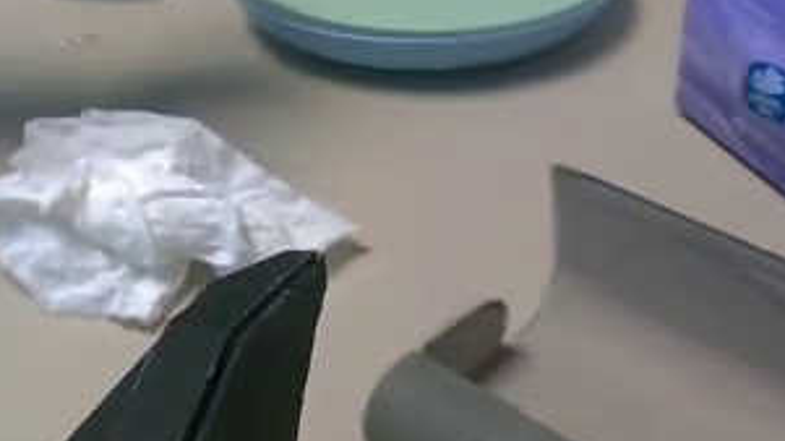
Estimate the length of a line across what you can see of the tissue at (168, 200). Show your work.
Actual span ≈ 7.1 cm
Endpoints: (91, 317), (214, 133)
Span in pixels = √((214 - 91)² + (317 - 133)²) = 221 px
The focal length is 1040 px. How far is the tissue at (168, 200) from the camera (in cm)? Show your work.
Distance = focal length · actual span / span in pixels = 1040 · 7.1 / 221 = 33.4 cm
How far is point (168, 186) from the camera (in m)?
0.32
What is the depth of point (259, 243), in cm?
33.1
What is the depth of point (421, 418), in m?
0.25
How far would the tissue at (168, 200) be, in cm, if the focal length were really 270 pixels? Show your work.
Distance = focal length · actual span / span in pixels = 270 · 7.1 / 221 = 8.7 cm
